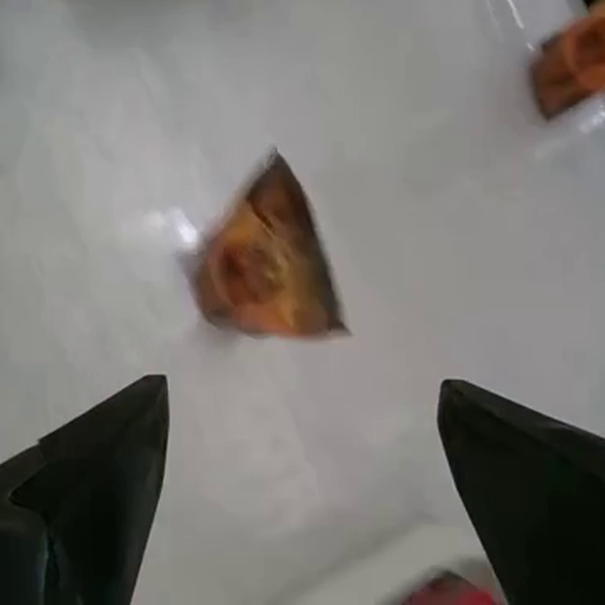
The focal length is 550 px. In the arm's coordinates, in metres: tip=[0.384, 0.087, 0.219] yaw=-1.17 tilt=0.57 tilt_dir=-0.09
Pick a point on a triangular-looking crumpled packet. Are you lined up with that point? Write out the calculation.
Triangular-looking crumpled packet: at (268, 261)
Going straight down, the gripper lands at: (166, 387)
Offset right in the image ≈ 0.035 m
Offset up in the image ≈ 0.060 m
Image right, in the arm's axes = (cos(yaw), sin(yaw)) = (cos(-1.17), sin(-1.17)) = (0.390, -0.921)
Image up, in the arm's axes = (-sin(yaw), cos(yaw)) = (0.921, 0.390)
Move = offset right * image right + offset up * image up = 0.035 * (0.390, -0.921) + 0.060 * (0.921, 0.390) = (0.069, -0.009) m
New position = tip + move = (0.384, 0.087) + (0.069, -0.009) = (0.453, 0.078) m
Length of the move = sqrt(0.069^2 + (-0.009)^2) = 0.070 m
Lined up (within 0.02 m)? 0.070 >= 0.02, so no
